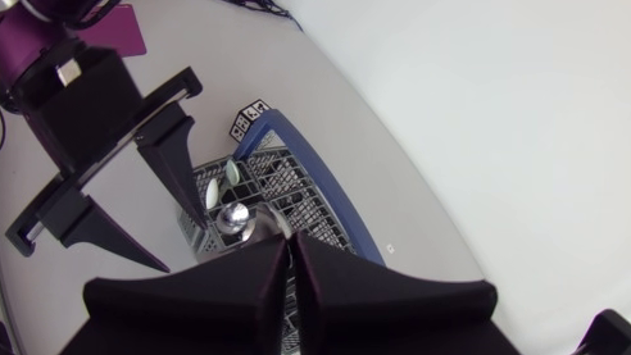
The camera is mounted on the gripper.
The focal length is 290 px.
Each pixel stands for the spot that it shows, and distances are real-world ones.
Prompt: how far is it point column 394, row 265 to point column 330, row 136
Response: 31.0 cm

Prompt: Need to know how much deeper point column 330, row 136 is than point column 134, row 173.
Response: 27.7 cm

Prompt: I'm checking: point column 445, row 246 further than 40 cm from the camera? Answer yes or no.
Response: yes

Prompt: point column 394, row 265 further from lens than point column 263, row 194
Answer yes or no.
Response: yes

Prompt: Please tell me the depth of point column 495, row 269 as seen from the camera.
Response: 66.5 cm

Prompt: From the camera, how far is point column 343, row 217?
Response: 23.5 cm

Prompt: What distance is there between point column 495, row 269 and point column 134, row 173?
Response: 85.9 cm

